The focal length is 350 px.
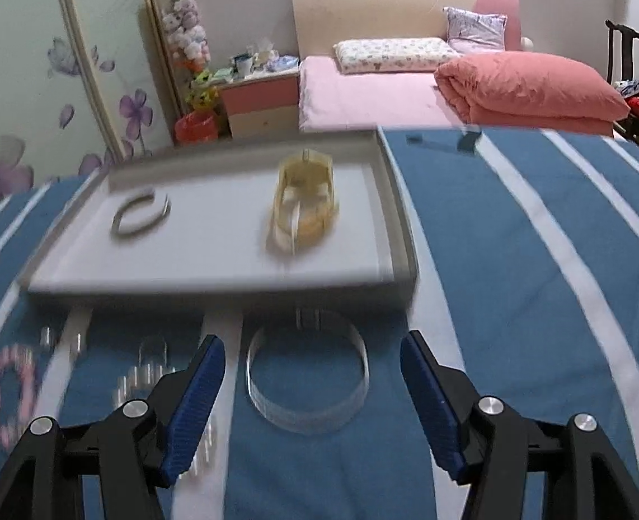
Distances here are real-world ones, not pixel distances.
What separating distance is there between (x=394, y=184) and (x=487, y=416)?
21.4cm

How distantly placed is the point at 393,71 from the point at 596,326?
5.578ft

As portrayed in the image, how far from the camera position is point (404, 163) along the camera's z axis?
0.337 m

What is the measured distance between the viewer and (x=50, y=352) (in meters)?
0.206

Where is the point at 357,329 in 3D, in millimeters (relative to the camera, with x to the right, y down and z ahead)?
(23, 42, 205)

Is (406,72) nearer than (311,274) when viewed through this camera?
No

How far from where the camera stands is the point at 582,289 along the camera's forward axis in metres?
0.199

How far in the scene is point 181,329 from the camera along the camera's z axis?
8.47 inches

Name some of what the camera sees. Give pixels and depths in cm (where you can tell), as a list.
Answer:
- nightstand [258,103]: 180.4 cm
- clear bangle [307,378]
- pink bead bracelet [9,395]
- cream watch [306,204]
- silver cuff bracelet [141,219]
- bed [426,95]: 129.4 cm

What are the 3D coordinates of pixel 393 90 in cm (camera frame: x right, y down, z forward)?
(32.3, -73.4, 135.5)

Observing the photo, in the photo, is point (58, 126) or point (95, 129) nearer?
point (58, 126)

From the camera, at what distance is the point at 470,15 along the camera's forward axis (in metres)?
1.546

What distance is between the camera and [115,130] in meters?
1.355

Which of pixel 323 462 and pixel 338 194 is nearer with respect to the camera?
pixel 323 462

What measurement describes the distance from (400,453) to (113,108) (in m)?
1.784

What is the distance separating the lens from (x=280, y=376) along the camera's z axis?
187 mm

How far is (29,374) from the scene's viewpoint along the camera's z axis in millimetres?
182

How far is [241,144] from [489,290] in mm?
278
